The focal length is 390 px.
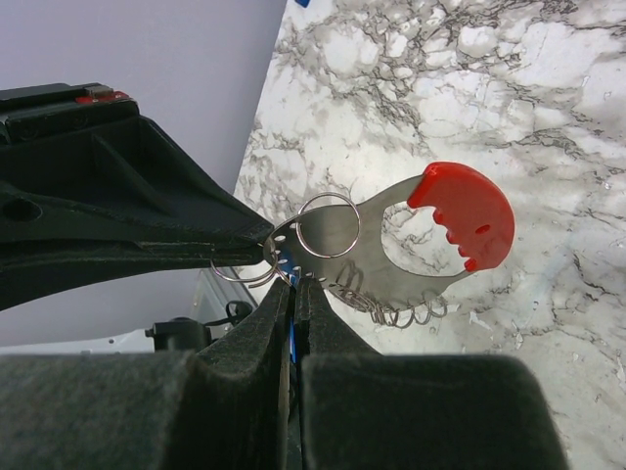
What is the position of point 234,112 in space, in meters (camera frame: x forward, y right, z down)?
(0.649, -0.136, -0.211)

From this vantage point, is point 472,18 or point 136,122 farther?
point 472,18

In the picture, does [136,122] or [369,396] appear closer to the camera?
[369,396]

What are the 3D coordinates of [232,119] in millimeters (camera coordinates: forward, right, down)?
(654, -140, -199)

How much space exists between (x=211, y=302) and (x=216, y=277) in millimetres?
46

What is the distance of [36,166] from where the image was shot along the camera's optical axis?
0.446 ft

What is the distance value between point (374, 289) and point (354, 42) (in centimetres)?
34.4

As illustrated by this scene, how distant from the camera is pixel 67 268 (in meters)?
0.134

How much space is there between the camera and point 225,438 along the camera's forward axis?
4.2 centimetres

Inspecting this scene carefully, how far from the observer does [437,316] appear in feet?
0.984

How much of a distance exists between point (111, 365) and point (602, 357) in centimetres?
25.8

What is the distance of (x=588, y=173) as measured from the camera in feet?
0.743

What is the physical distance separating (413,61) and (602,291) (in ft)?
0.810

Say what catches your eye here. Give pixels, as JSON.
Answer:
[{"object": "keyring", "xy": [357, 228]}]

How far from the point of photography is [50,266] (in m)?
0.131

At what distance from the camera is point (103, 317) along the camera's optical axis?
0.701 m

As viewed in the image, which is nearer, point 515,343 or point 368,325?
point 515,343

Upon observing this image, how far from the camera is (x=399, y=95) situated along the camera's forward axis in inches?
14.28
